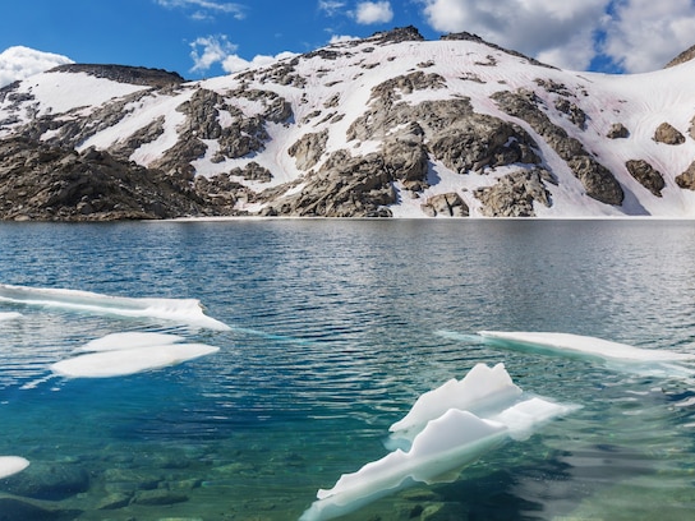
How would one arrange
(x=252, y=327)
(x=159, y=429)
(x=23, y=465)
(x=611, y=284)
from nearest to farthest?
(x=23, y=465) → (x=159, y=429) → (x=252, y=327) → (x=611, y=284)

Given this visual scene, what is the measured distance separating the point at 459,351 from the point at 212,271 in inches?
1103

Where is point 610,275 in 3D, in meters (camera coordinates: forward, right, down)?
(41.81, 17.90, 1.01)

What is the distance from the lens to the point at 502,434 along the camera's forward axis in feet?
43.3

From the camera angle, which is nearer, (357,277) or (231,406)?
(231,406)

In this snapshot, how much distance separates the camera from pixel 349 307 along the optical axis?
98.2 ft

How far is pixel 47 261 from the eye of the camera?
5157 cm

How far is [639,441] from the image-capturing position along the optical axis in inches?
508

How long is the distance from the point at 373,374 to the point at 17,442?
375 inches

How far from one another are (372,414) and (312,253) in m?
43.8

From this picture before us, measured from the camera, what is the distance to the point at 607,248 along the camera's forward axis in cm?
6435

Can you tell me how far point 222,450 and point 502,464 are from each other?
558cm

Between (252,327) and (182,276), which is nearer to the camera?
(252,327)

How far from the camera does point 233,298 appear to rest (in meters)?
33.2

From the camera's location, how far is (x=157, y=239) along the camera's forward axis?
77.2 meters

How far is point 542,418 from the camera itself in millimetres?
14345

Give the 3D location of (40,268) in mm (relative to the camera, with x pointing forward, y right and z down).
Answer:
(46480, -23679, 646)

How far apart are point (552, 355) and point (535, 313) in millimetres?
8177

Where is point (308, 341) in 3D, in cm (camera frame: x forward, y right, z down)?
(2265, -146, 303)

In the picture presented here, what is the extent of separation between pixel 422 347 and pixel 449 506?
11700 mm

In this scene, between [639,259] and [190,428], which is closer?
[190,428]

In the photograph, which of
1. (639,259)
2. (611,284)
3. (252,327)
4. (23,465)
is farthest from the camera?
(639,259)

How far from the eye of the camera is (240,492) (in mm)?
10610
